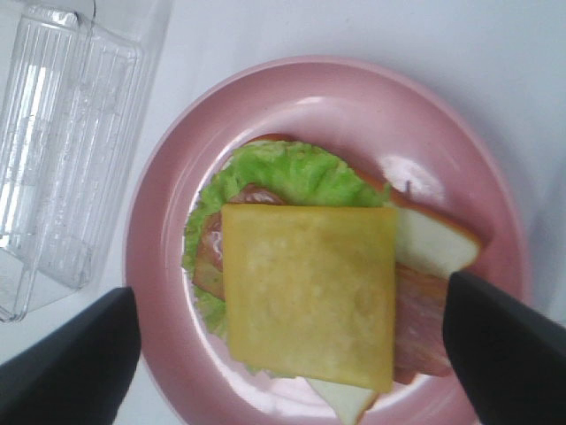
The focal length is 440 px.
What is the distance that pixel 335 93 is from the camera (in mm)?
219

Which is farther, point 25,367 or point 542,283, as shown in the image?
point 542,283

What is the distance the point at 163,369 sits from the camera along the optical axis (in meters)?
0.251

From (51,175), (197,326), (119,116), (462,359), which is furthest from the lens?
(51,175)

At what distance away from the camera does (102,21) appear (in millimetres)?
297

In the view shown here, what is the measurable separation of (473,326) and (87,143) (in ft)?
0.909

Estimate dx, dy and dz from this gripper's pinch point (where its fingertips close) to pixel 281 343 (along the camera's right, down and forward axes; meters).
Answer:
(-0.001, 0.041, 0.099)

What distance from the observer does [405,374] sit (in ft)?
0.650

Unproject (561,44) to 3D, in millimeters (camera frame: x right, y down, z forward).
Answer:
(120, -66, 194)

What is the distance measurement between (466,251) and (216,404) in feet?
0.523

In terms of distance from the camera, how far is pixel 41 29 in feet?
1.054

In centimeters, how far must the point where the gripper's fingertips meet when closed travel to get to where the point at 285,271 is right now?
9.4

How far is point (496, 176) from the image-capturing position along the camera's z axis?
17.7 cm

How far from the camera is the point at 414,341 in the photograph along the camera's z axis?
0.634 ft

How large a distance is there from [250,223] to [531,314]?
142 mm

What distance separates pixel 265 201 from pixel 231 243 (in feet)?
0.093

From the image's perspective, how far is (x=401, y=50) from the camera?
0.220 meters

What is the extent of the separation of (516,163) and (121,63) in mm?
240

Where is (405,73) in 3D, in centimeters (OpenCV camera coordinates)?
(6.0, -6.1, 22.0)

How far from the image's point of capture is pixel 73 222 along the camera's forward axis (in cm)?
31.1

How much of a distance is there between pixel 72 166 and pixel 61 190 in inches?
0.80

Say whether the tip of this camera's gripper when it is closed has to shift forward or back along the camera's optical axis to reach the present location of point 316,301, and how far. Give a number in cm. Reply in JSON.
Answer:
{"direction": "forward", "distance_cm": 8.8}

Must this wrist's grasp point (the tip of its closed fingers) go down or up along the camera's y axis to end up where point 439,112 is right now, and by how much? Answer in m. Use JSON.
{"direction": "up", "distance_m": 0.066}

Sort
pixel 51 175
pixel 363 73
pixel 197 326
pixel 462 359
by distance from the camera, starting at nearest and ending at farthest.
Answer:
pixel 462 359
pixel 363 73
pixel 197 326
pixel 51 175

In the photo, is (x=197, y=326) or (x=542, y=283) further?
(x=197, y=326)

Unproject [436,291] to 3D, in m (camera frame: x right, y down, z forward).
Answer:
(0.065, 0.041, 0.190)

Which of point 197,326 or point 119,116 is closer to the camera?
point 197,326
